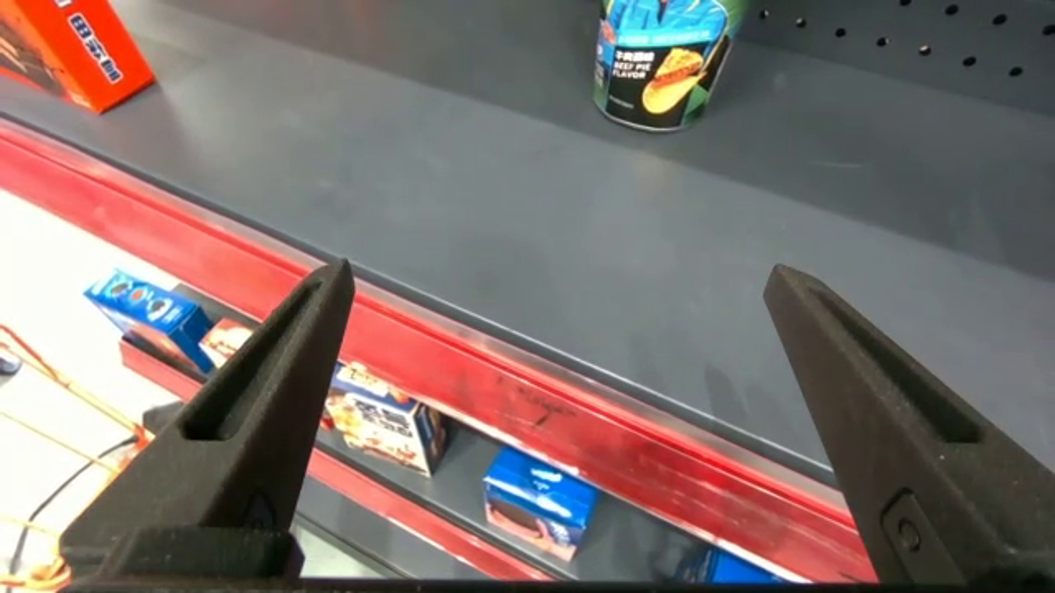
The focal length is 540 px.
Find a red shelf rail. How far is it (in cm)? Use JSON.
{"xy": [698, 480], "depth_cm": 23.3}
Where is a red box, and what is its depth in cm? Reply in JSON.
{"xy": [71, 55], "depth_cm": 28.9}
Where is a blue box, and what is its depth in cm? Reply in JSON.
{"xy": [539, 501], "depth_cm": 43.0}
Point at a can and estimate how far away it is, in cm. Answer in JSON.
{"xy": [665, 38], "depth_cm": 28.1}
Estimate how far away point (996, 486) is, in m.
0.070
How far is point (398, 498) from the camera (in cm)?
56.0
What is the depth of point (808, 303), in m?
0.108
